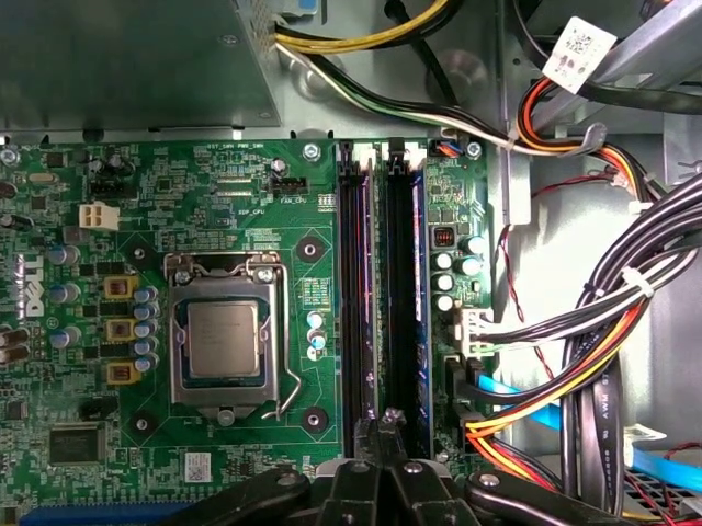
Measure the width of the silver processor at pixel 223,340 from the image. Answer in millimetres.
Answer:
29 mm, roughly.
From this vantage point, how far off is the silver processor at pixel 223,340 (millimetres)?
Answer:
Roughly 186 mm.
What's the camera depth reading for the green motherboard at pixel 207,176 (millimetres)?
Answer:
The depth is 193 mm.
